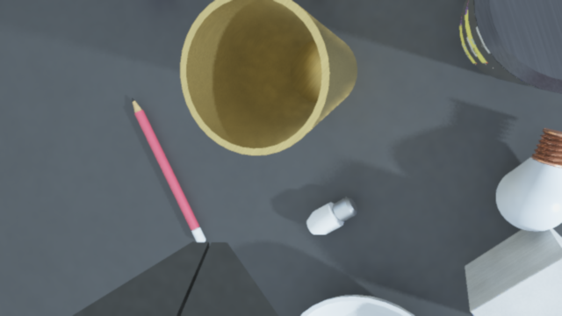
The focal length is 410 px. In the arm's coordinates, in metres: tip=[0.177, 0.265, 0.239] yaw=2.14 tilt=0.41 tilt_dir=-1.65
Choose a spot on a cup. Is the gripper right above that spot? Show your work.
Cup: at (262, 74)
Where the gripper would land: (341, 147)
Gap right in the picture ≈ -0.040 m
Gap up in the picture ≈ 0.049 m
Picture right, in the arm's axes = (cos(yaw), sin(yaw)) = (cos(2.14), sin(2.14)) = (-0.539, 0.842)
Picture up, in the arm's axes = (-sin(yaw), cos(yaw)) = (-0.842, -0.539)
Move = gap right · picture right + gap up · picture up = -0.040 · (-0.539, 0.842) + 0.049 · (-0.842, -0.539) = (-0.020, -0.060) m
New position = tip + move = (0.177, 0.265) + (-0.020, -0.060) = (0.157, 0.205) m
Distance to move = √((-0.020)² + (-0.060)²) = 0.063 m
Lined up (within 0.02 m)? 0.063 ≥ 0.02, so no
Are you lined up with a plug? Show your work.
Plug: at (331, 216)
Where the gripper would land: (341, 147)
Gap right in the picture ≈ -0.001 m
Gap up in the picture ≈ -0.044 m
Picture right, in the arm's axes = (cos(yaw), sin(yaw)) = (cos(2.14), sin(2.14)) = (-0.539, 0.842)
Picture up, in the arm's axes = (-sin(yaw), cos(yaw)) = (-0.842, -0.539)
Move = gap right · picture right + gap up · picture up = -0.001 · (-0.539, 0.842) + (-0.044) · (-0.842, -0.539) = (0.038, 0.023) m
New position = tip + move = (0.177, 0.265) + (0.038, 0.023) = (0.215, 0.288) m
Distance to move = √(0.038² + 0.023²) = 0.044 m
Lined up (within 0.02 m)? 0.044 ≥ 0.02, so no
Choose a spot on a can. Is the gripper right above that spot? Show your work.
Can: at (515, 40)
Where the gripper would land: (341, 147)
Gap right in the picture ≈ 0.080 m
Gap up in the picture ≈ 0.063 m
Picture right, in the arm's axes = (cos(yaw), sin(yaw)) = (cos(2.14), sin(2.14)) = (-0.539, 0.842)
Picture up, in the arm's axes = (-sin(yaw), cos(yaw)) = (-0.842, -0.539)
Move = gap right · picture right + gap up · picture up = 0.080 · (-0.539, 0.842) + 0.063 · (-0.842, -0.539) = (-0.096, 0.033) m
New position = tip + move = (0.177, 0.265) + (-0.096, 0.033) = (0.081, 0.298) m
Distance to move = √((-0.096)² + 0.033²) = 0.102 m
Lined up (within 0.02 m)? 0.102 ≥ 0.02, so no
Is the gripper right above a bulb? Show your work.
Bulb: at (535, 187)
Where the gripper would land: (341, 147)
Gap right in the picture ≈ 0.110 m
Gap up in the picture ≈ -0.006 m
Picture right, in the arm's axes = (cos(yaw), sin(yaw)) = (cos(2.14), sin(2.14)) = (-0.539, 0.842)
Picture up, in the arm's axes = (-sin(yaw), cos(yaw)) = (-0.842, -0.539)
Move = gap right · picture right + gap up · picture up = 0.110 · (-0.539, 0.842) + (-0.006) · (-0.842, -0.539) = (-0.054, 0.096) m
New position = tip + move = (0.177, 0.265) + (-0.054, 0.096) = (0.123, 0.361) m
Distance to move = √((-0.054)² + 0.096²) = 0.110 m
Lined up (within 0.02 m)? 0.110 ≥ 0.02, so no
